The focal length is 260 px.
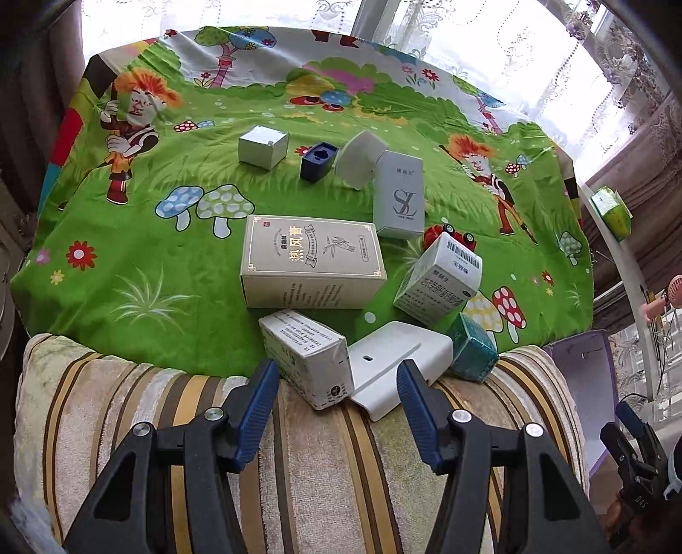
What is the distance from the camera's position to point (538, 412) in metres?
0.136

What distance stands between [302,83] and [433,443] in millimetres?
533

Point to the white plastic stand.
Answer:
(396,362)

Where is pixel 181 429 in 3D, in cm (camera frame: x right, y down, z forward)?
(-5.0, 4.4, 6.7)

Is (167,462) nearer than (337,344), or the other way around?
(167,462)

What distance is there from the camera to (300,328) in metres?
0.144

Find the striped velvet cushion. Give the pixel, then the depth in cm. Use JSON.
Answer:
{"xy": [341, 469], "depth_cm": 10.1}

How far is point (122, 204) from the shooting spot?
7.55 inches

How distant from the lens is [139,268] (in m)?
0.175

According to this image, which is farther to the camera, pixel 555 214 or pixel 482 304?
pixel 555 214

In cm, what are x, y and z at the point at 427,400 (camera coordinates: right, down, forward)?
(3.4, 3.9, 8.8)

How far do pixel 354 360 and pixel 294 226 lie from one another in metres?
0.099

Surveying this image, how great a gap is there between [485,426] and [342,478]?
6.7 centimetres

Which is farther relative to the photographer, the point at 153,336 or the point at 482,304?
the point at 482,304

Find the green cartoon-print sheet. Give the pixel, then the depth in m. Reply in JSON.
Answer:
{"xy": [141, 239], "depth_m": 0.186}

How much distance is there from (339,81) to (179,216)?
16.22 inches

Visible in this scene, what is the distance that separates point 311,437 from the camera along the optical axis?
0.113m

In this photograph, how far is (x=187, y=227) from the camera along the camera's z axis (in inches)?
8.20

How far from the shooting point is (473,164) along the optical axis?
1.347 feet

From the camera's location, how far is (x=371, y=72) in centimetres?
39.3
